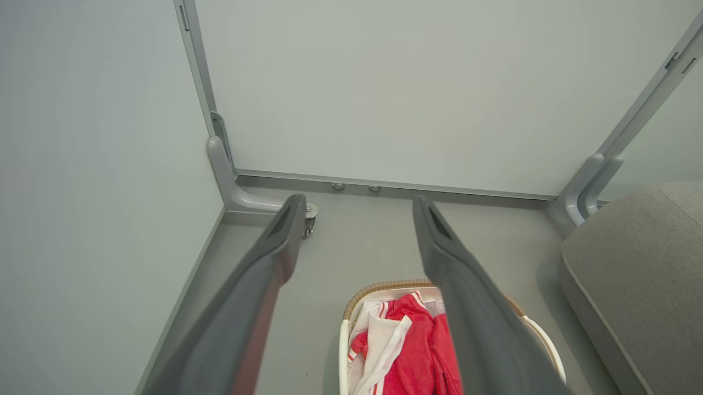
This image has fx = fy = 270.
Which is closer: point (363, 332), point (396, 80)? Answer: Point (363, 332).
In this photo, does point (525, 106) lie less than 30 cm from the point the shot was taken from? Return a boolean. Answer: False
camera-to-point (270, 171) minus camera-to-point (628, 294)? Answer: 28.7 cm.
